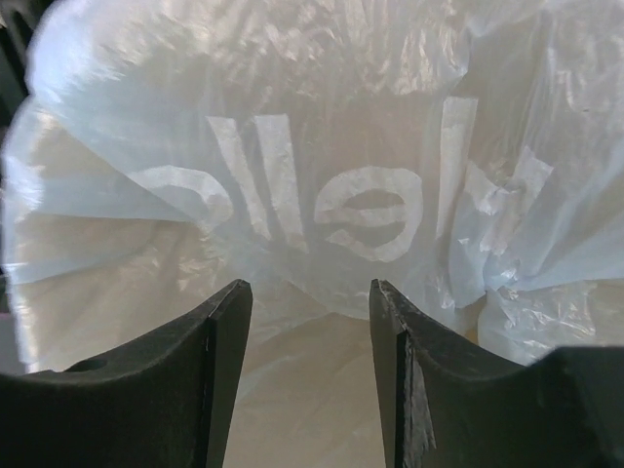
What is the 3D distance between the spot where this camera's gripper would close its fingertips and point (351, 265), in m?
0.02

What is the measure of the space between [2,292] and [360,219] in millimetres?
516

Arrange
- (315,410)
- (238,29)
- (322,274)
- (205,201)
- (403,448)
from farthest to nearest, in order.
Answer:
(315,410), (322,274), (205,201), (238,29), (403,448)

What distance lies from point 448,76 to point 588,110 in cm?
3.5

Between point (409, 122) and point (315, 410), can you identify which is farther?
point (315, 410)

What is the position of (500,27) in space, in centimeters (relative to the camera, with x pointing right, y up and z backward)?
(4.7, 5.1, -10.3)

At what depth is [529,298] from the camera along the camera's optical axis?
5.85 inches

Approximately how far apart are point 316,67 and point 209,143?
43mm

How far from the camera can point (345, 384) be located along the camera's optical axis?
0.24 meters

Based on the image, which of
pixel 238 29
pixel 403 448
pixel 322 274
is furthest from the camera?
pixel 322 274

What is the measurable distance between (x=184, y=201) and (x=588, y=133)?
128 mm

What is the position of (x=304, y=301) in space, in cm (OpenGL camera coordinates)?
(-0.4, -3.9, -24.6)

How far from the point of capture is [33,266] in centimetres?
15.1

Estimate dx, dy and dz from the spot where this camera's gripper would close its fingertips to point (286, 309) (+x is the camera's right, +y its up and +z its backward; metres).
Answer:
(-0.013, -0.024, -0.094)

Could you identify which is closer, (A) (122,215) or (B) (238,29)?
(B) (238,29)

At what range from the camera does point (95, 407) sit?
0.169 feet

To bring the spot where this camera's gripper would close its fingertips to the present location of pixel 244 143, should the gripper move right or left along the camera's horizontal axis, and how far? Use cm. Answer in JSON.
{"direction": "left", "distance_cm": 1.9}

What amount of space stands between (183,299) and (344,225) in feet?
0.36

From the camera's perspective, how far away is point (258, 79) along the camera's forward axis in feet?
0.38

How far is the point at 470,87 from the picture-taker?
0.377ft

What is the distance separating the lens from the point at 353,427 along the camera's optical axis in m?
0.23

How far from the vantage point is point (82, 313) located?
17.1 centimetres

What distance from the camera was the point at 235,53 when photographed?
11.3 centimetres

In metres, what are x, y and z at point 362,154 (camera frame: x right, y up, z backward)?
(0.015, 0.024, -0.128)

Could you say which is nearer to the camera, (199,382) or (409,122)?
(199,382)

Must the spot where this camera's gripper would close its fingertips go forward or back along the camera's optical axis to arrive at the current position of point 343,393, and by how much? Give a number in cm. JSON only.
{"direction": "forward", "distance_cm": 8.9}
